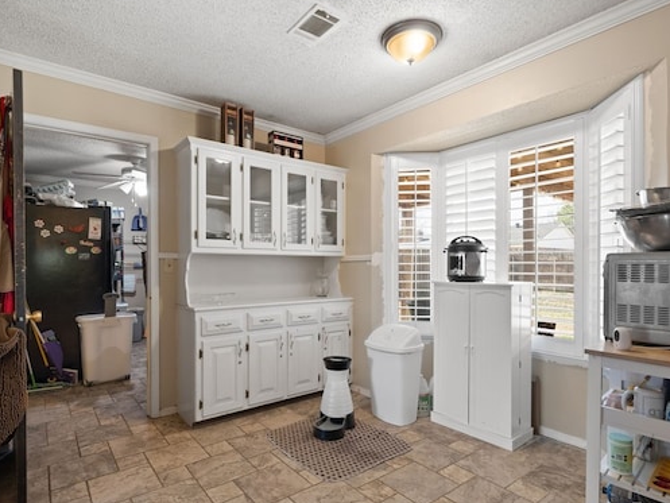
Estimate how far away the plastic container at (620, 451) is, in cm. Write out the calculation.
Edge pixels: (620, 430), (620, 473)
Real size ~ 18.1 cm
Apparent size = 473 - 430 = 43 px
Focal length ~ 390 px
Distance from the camera = focal length * real size / apparent size = 390 * 18.1 / 43 = 164.2 cm
